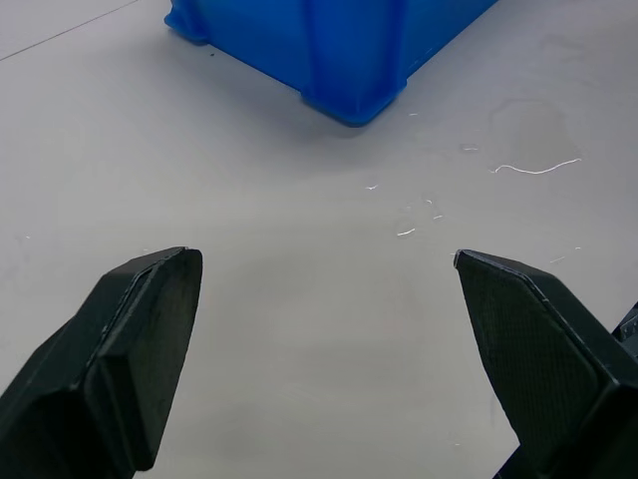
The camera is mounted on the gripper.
At what distance from the camera does pixel 117,285 appear (inches)?
2.7 inches.
Of pixel 115,301 and pixel 235,75, which lies nearer to the camera?
Pixel 115,301.
Estimate the distance from the camera to pixel 546,395. (Unit: inches)
2.6 inches.
Tell me how far it is between pixel 235,75 and pixel 117,285. (Unit: inches)
8.9 inches.
Pixel 567,299 is how far from pixel 546,395 (inches)?
0.7 inches.
Distance of pixel 567,299 from the lens (inches)?
2.6 inches.
For this image, determine the depth of pixel 460,160. (Unit: inches)
8.0 inches.
So how far away from us is pixel 329,32 in this picture (inches)?
7.2 inches.
